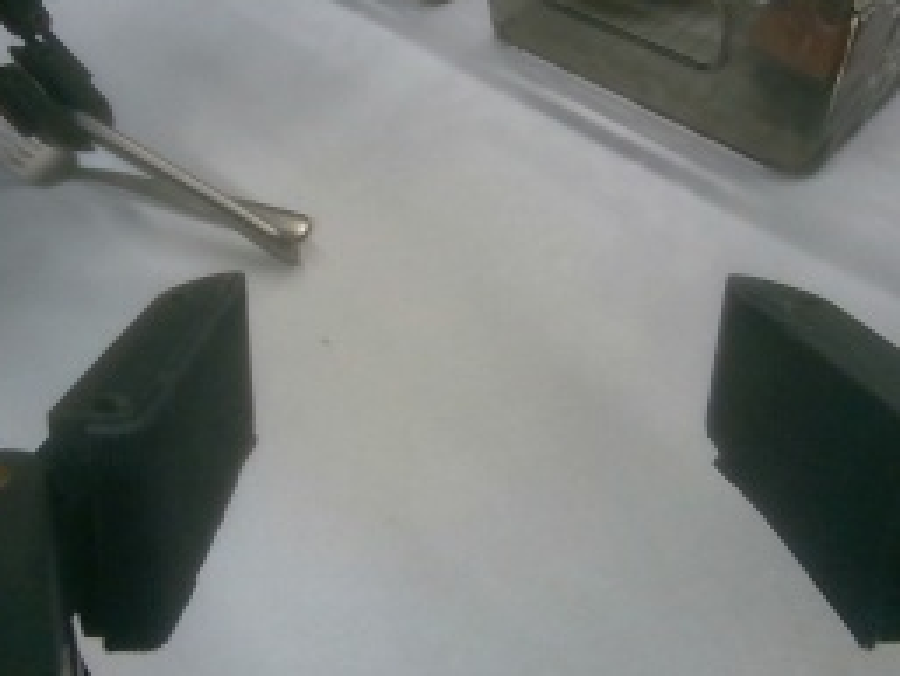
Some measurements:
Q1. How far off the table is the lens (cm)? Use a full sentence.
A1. The lens's height over the table is 20.8 centimeters.

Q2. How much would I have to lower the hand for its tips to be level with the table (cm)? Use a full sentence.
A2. To bring its tips level with the table, the hand must descend 11.5 centimeters.

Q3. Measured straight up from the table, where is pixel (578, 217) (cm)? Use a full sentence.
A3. Relative to the table, the height of pixel (578, 217) is 0.0 centimeters.

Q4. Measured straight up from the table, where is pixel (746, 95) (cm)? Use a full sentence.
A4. Pixel (746, 95) is 2.8 centimeters above the table.

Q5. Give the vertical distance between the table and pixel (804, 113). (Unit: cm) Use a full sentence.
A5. Measured up from the table, pixel (804, 113) is at 2.8 centimeters.

